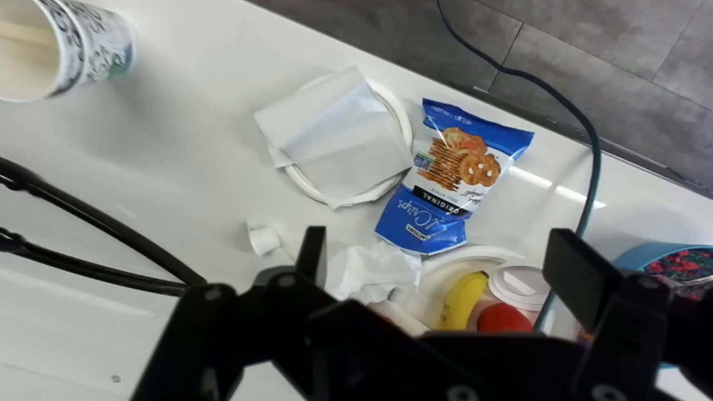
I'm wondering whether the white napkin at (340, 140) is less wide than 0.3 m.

yes

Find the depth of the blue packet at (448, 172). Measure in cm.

44.4 cm

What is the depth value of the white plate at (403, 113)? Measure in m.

0.458 m

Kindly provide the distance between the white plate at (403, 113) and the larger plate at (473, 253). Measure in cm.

19.3 cm

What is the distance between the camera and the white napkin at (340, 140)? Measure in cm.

45.8 cm

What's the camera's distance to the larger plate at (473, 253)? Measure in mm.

507 mm

